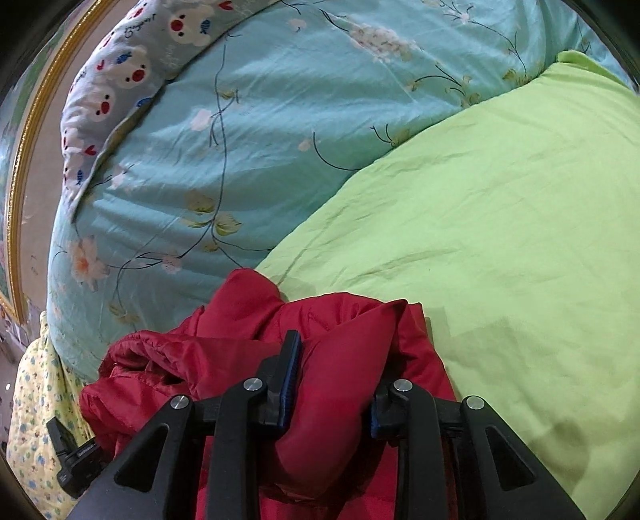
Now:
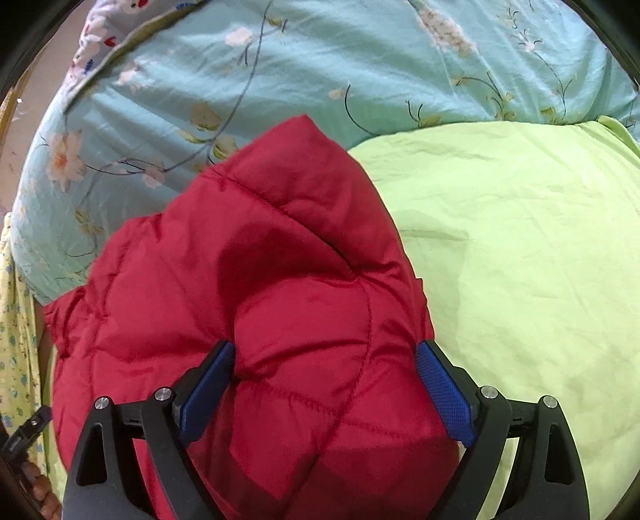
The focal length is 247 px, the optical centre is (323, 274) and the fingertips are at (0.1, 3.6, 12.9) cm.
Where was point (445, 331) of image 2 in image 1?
[455, 345]
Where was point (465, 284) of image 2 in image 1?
[465, 293]
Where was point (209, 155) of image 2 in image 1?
[214, 234]
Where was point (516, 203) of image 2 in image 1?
[501, 190]
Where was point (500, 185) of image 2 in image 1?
[482, 178]
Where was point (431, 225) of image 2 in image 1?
[424, 244]
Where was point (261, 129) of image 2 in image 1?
[251, 199]
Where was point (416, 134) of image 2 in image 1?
[392, 155]
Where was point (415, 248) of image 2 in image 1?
[415, 272]
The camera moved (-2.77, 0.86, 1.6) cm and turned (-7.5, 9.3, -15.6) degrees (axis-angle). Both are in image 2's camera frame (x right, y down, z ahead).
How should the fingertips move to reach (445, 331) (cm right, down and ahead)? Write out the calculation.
Same point in image 1: (455, 345)
Lens distortion: noticeable, but triangulation still works here
Without the rotation = (455, 345) rotated by (7.5, -9.3, 15.6) degrees = (387, 332)
Shift in x = 387 − 445 = -58 px
Pixels from centre = 387 − 323 = 64 px
Depth = (focal length × move right − pixels from centre × move ahead) ÷ shift = (247 × (-2.77) − 64 × 1.6) ÷ (-58) = (-684.19 − 102.4) ÷ (-58) = -786.59 ÷ (-58) = 13.6 cm
Right of the camera ≈ 7.5 cm
Down from the camera ≈ 3.5 cm
Offset = (right, down, depth) − fingertips = (7.5, 3.5, 13.6) − (0.1, 3.6, 12.9) = (7.4, -0.1, 0.7) cm
Between the fingers? no
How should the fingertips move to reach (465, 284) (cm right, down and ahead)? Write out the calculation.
Same point in image 1: (465, 293)
Lens distortion: noticeable, but triangulation still works here
Without the rotation = (465, 293) rotated by (7.5, -9.3, 15.6) degrees = (410, 290)
Shift in x = 410 − 465 = -55 px
Pixels from centre = 410 − 323 = 87 px
Depth = (focal length × move right − pixels from centre × move ahead) ÷ shift = (247 × (-2.77) − 87 × 1.6) ÷ (-55) = (-684.19 − 139.2) ÷ (-55) = -823.39 ÷ (-55) = 15.0 cm
Right of the camera ≈ 9.7 cm
Down from the camera ≈ 0.7 cm
Offset = (right, down, depth) − fingertips = (9.7, 0.7, 15.0) − (0.1, 3.6, 12.9) = (9.6, -2.9, 2.1) cm
Between the fingers? no
